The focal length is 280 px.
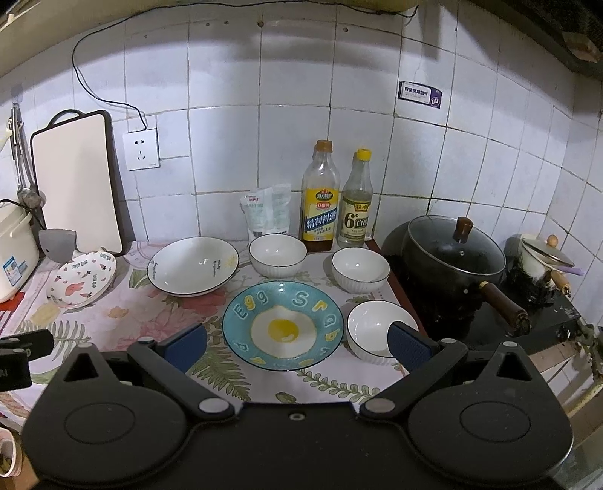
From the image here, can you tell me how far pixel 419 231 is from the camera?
58.4 centimetres

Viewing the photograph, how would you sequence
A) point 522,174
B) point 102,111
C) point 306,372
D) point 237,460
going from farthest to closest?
point 522,174 → point 102,111 → point 306,372 → point 237,460

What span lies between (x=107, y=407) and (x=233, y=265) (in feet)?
1.75

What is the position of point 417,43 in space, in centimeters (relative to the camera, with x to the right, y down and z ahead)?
(27.5, -48.9, 44.4)

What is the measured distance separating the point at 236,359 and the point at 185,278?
0.772 feet

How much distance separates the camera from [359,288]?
1.699 feet

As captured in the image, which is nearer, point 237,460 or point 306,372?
point 237,460

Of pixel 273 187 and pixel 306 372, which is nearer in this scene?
pixel 306 372

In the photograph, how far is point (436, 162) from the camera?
62.2 centimetres

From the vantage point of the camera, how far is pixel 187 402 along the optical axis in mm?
56

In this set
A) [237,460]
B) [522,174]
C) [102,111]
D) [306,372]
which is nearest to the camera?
[237,460]

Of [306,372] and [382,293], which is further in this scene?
[382,293]

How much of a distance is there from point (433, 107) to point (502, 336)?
1.874 feet

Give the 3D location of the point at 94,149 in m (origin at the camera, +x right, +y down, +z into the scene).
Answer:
(-0.463, -0.255, 0.482)

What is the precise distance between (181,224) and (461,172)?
2.472 ft

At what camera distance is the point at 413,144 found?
592 mm

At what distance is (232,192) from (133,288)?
0.31m

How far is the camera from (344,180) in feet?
2.08

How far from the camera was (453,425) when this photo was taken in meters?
0.04

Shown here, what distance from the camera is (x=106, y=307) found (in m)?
0.47

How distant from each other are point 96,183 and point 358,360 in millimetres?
677

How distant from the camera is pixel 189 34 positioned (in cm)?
39.9

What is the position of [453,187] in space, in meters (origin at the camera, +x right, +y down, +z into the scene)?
(0.435, -0.201, 0.664)
